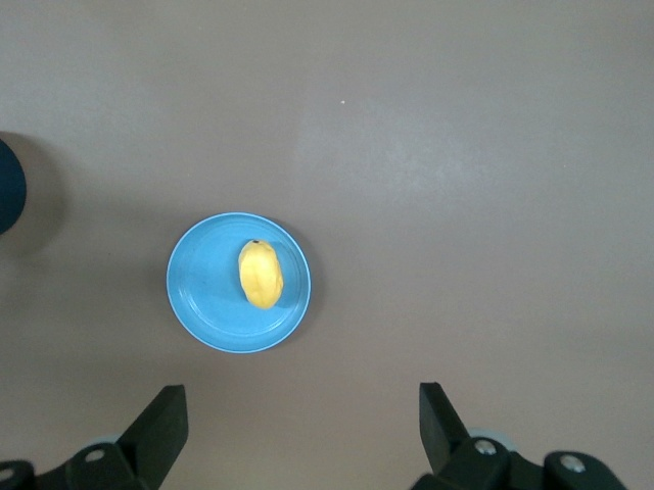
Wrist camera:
Operator: How far off is the point at (520,432) from whoever took this picture? Roughly is fine. Answer in a sentence.
Robot: Along the camera's viewing axis, the point at (520,432) is 59 cm out.
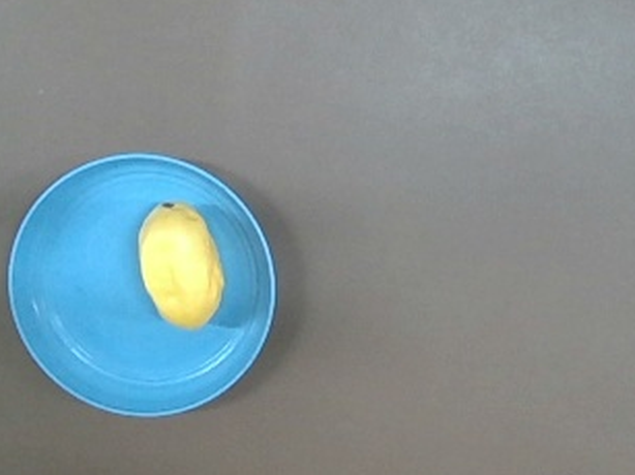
Operator: How far off is the point at (44,294) from whoever took this picture? Roughly is fine. Answer in a sentence.
Robot: Along the camera's viewing axis, the point at (44,294) is 62 cm out.
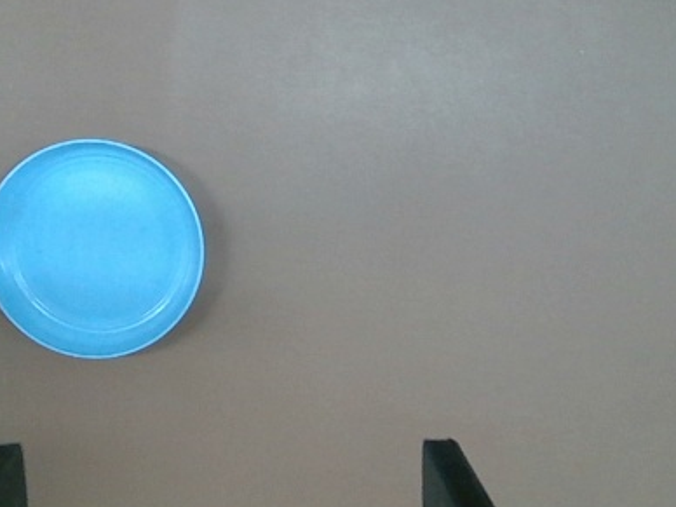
Operator: How far off is the point at (539,232) from whoever took this picture? Roughly is fine. Answer in a sentence.
Robot: Along the camera's viewing axis, the point at (539,232) is 65 cm out.
